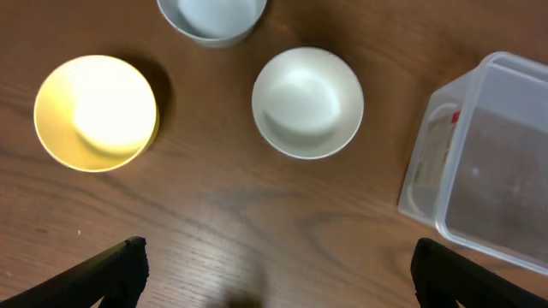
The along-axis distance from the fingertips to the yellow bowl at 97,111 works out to 23.6 cm.
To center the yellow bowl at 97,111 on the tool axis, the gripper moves 20.5 cm left and 2.2 cm down.
